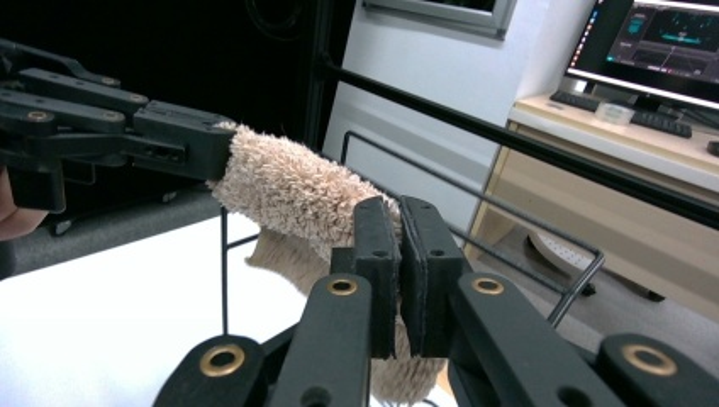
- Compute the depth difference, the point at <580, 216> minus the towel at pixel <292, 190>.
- 106.3 cm
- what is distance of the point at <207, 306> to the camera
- 44.7 cm
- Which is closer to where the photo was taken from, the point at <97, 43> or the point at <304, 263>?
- the point at <304, 263>
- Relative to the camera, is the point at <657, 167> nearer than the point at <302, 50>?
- yes
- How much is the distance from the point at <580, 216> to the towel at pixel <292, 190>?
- 131.5 cm
